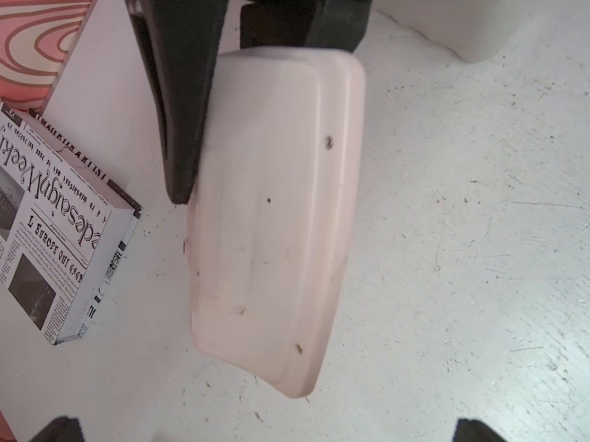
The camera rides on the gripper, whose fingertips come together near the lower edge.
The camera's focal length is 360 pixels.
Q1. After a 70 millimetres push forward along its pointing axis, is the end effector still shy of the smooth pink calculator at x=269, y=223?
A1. no

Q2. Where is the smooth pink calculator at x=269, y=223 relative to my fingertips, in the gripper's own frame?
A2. 5 millimetres to the left, then 38 millimetres up, then 47 millimetres forward

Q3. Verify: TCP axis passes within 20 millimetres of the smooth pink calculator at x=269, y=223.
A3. no

